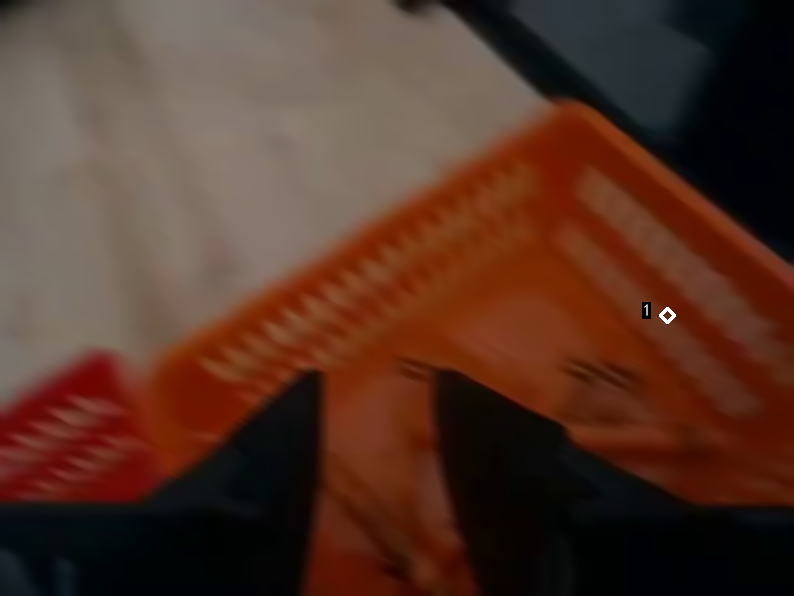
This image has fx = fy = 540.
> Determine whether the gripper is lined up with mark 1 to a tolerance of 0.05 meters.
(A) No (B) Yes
(A) No
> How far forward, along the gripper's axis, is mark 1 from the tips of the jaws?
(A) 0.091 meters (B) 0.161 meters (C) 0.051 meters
(C) 0.051 meters
